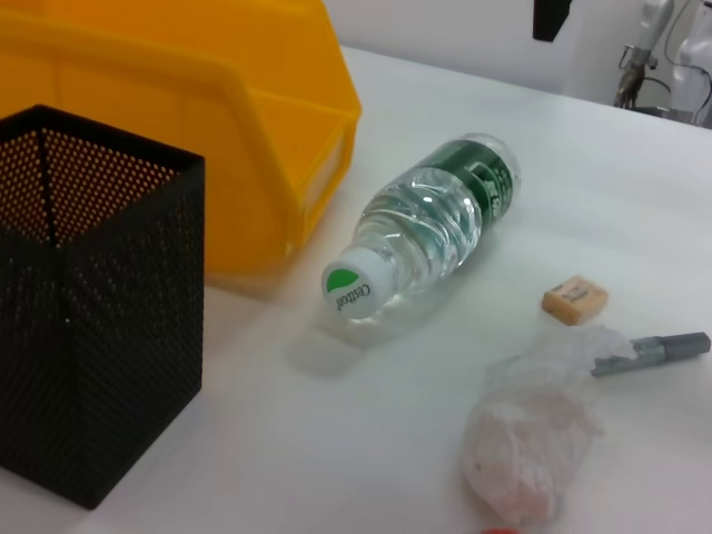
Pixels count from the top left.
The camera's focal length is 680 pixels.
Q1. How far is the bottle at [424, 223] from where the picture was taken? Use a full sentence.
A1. The bottle at [424, 223] has a depth from the camera of 13.4 inches.

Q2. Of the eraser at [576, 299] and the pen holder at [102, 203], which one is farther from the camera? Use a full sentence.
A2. As for the pen holder at [102, 203] and the eraser at [576, 299], the farther away is the eraser.

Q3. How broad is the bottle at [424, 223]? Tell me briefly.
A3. The bottle at [424, 223] is roughly 2.2 inches across.

